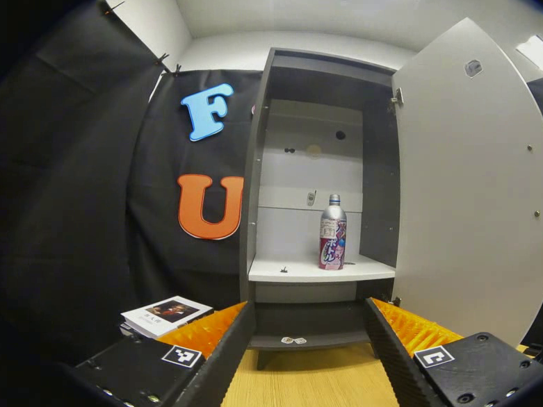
**I wonder if the point at x=188, y=273 is further away from the camera than the white shelf at x=317, y=274.
a) Yes
b) No**
a

**I wonder if the point at x=316, y=184 is further away from the camera than the point at x=171, y=194.
a) No
b) Yes**
a

**I wonder if the point at x=390, y=144 is further away from the camera than the cabinet at x=318, y=162.
a) Yes
b) No**
b

**I wonder if the point at x=322, y=320 is further away from the camera than the point at x=473, y=191.
a) No
b) Yes**
b

**Say the depth of the point at x=158, y=268.
a) 84.8 centimeters
b) 332.8 centimeters
c) 133.7 centimeters
d) 211.0 centimeters**
a

**Estimate, in the real 3D scene, the distance from the white shelf at x=317, y=274 to the cabinet at x=318, y=162.
a) 41.9 centimeters
b) 59.4 centimeters**
a

